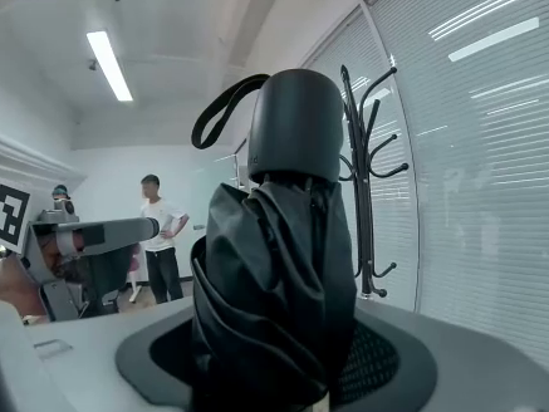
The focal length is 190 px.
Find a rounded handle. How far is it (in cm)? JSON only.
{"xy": [298, 126], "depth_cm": 8.9}
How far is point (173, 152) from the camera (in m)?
3.199
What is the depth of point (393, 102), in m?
0.719
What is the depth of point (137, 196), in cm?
293.9
